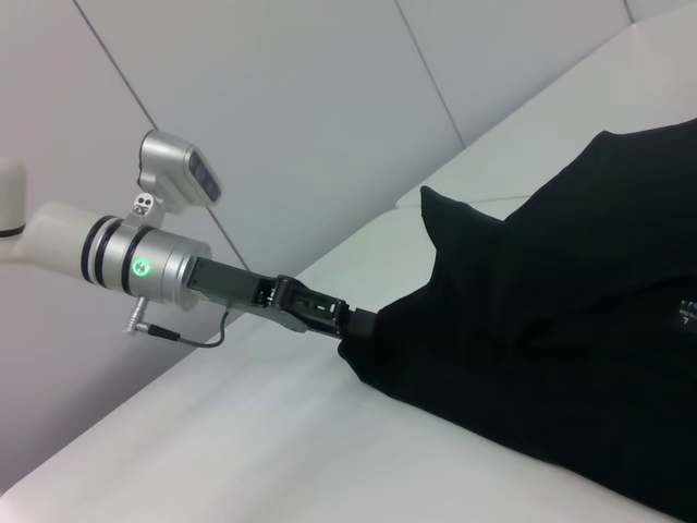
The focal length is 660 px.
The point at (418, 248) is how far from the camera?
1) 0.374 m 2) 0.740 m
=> 2) 0.740 m
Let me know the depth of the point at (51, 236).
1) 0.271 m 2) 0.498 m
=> 2) 0.498 m
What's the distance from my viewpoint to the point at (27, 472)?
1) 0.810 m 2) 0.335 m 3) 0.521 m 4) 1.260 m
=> 1) 0.810 m
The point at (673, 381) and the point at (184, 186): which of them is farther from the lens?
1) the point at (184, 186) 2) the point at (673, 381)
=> 1) the point at (184, 186)
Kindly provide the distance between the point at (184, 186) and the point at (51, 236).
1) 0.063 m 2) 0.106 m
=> 2) 0.106 m
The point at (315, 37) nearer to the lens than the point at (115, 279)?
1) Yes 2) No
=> 2) No
